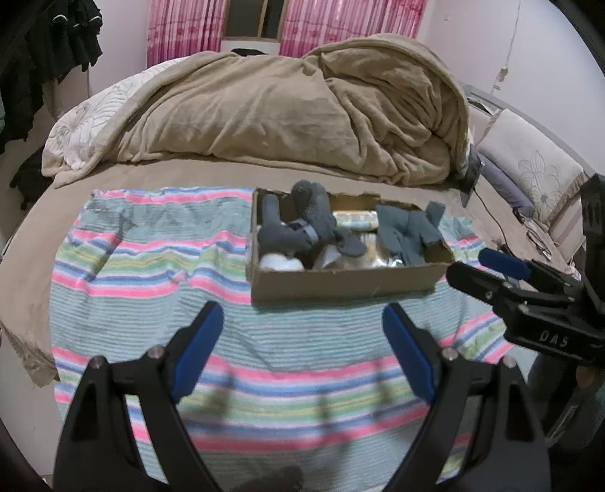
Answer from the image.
What is the distance between the camera and point (x=171, y=261)?
Options: 424 mm | 251 mm
Answer:
251 mm
Which one is closer to the lens, point (x=139, y=290) or point (x=205, y=129), in this image?
Options: point (x=205, y=129) | point (x=139, y=290)
Answer:
point (x=139, y=290)
At what distance from the camera does point (x=320, y=165) appear?
Options: 519 mm | 793 mm
Answer:
519 mm
If you stretched a string from point (x=205, y=129) straight to point (x=320, y=165), how long would it be?
Options: 274 mm | 429 mm
Answer:
274 mm
Which one is less deep in the scene, point (x=299, y=432) or point (x=391, y=407)?
Options: point (x=391, y=407) | point (x=299, y=432)
Answer:
point (x=299, y=432)
